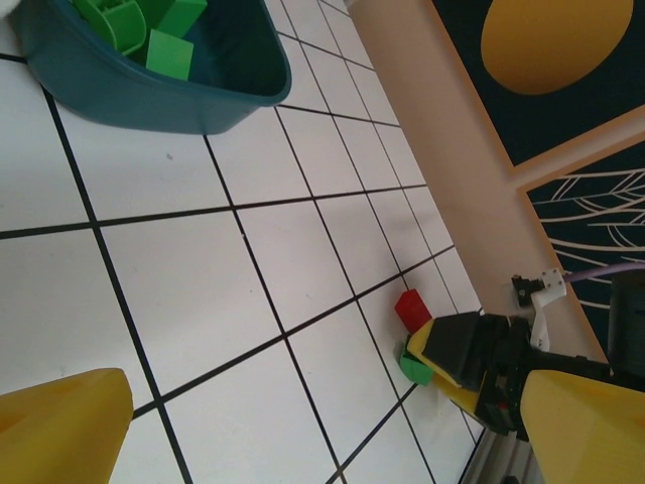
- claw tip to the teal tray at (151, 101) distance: 189 mm
